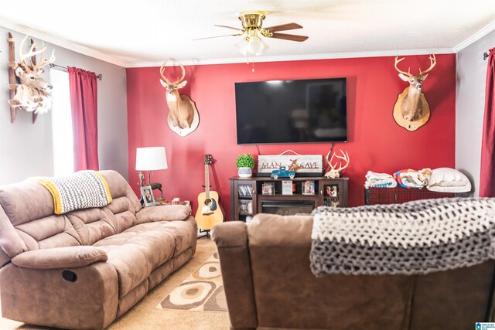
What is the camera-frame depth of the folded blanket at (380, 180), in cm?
488.3
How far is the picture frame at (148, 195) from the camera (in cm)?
476.6
